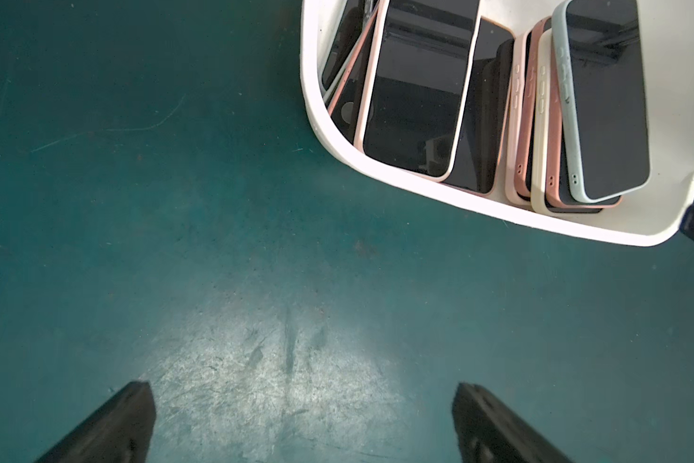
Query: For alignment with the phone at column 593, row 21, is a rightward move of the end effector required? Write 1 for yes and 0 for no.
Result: 1
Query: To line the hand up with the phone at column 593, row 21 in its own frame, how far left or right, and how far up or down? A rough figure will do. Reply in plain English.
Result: The sideways and vertical offset from the gripper's axis to the phone at column 593, row 21 is 23cm right and 11cm up.
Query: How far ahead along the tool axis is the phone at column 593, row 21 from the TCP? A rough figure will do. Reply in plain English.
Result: Along the gripper's pointing direction, the phone at column 593, row 21 lies ahead of the fingertips by 23cm.
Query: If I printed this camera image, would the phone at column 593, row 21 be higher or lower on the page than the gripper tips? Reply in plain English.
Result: The phone at column 593, row 21 is higher in the camera image.
